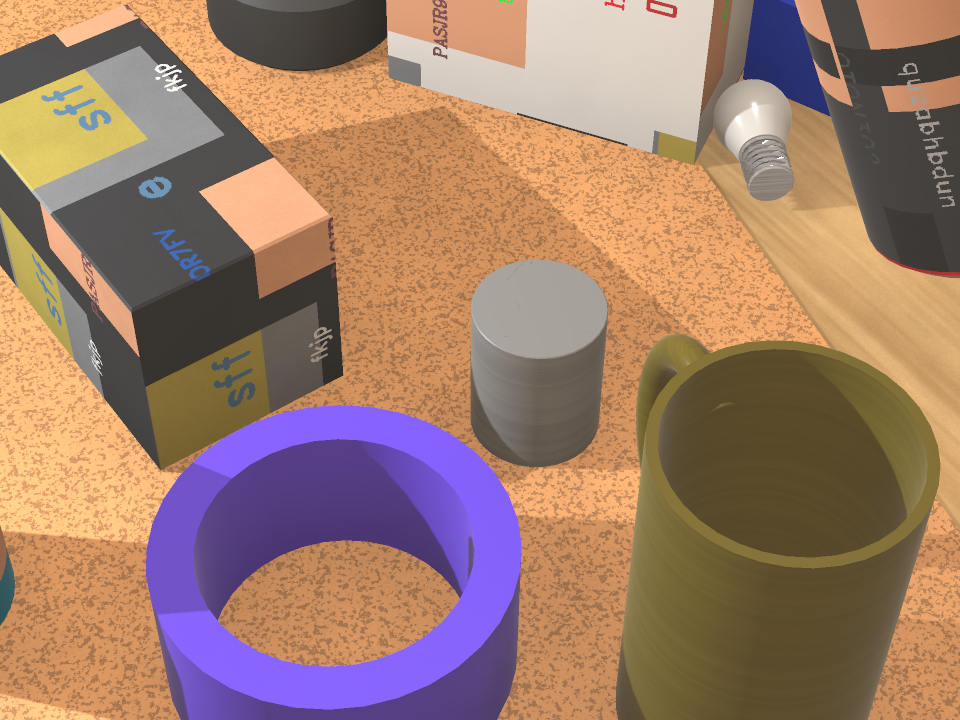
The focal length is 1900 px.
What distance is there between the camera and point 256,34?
0.71 m

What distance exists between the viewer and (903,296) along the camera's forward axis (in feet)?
2.12

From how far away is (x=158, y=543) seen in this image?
0.51 m

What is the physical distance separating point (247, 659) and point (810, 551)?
0.520ft

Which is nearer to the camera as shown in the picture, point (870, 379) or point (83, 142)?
point (870, 379)

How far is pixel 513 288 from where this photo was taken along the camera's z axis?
0.57m

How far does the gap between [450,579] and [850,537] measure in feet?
0.40

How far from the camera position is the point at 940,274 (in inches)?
18.18

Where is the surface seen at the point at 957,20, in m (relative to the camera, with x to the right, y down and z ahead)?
(0.105, -0.075, 0.417)

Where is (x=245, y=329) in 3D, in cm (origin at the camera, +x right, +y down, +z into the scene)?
(-7.1, -0.9, 57.4)

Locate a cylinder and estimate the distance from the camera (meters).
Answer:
(537, 362), 0.558 meters

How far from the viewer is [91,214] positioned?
0.56 meters

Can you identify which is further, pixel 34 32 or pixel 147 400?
pixel 34 32

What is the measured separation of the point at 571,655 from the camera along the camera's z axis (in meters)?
0.55

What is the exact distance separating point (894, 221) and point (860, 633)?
0.10 meters

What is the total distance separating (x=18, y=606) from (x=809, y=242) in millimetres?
296

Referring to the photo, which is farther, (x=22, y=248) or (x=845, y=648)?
(x=22, y=248)

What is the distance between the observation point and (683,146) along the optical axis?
684 millimetres
